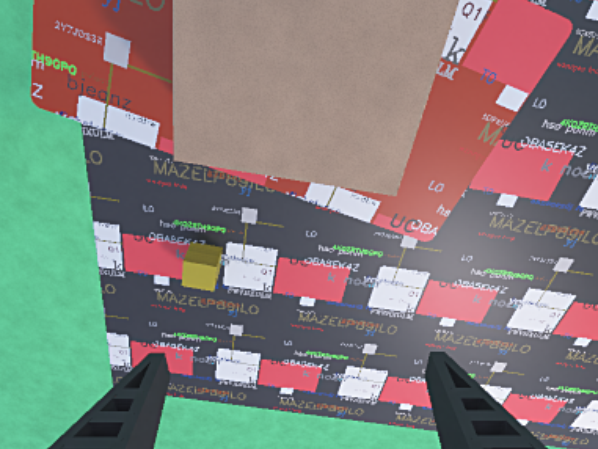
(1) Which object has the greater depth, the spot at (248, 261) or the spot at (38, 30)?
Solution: spot at (248, 261)
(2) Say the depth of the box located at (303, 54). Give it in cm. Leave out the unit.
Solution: 31.0
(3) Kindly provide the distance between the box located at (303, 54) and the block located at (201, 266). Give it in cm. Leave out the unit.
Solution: 25.9
